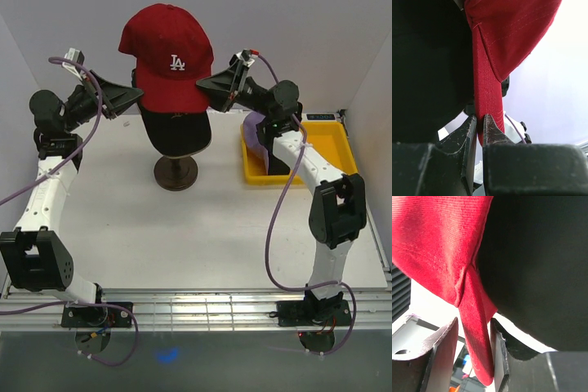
Which direction and how far sideways to align the fingertips with the black hat at pixel (558, 260)? Answer: 54 millimeters right
